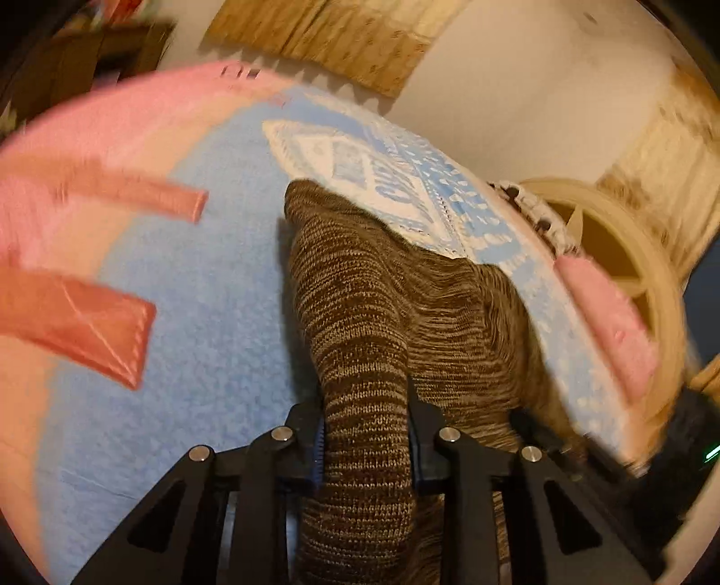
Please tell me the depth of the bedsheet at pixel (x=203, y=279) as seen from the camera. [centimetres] 14 cm
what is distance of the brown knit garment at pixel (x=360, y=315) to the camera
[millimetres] 106 mm
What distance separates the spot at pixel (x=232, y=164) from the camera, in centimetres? 22 cm
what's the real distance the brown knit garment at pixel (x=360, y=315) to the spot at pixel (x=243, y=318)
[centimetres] 7 cm
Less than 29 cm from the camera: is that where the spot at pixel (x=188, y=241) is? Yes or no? yes
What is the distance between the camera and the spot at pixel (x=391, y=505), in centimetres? 7 cm
